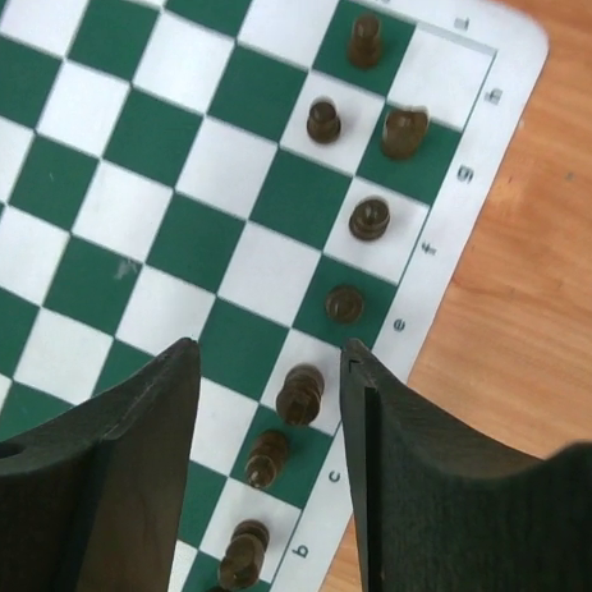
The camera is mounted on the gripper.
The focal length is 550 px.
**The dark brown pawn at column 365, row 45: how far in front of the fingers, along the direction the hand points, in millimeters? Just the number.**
143

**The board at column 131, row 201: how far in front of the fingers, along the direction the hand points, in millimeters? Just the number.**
112

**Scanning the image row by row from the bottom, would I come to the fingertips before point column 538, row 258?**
yes

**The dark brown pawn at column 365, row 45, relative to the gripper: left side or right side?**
right

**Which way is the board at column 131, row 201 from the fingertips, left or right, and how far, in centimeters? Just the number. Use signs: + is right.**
-6.8

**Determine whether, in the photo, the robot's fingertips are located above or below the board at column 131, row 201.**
below

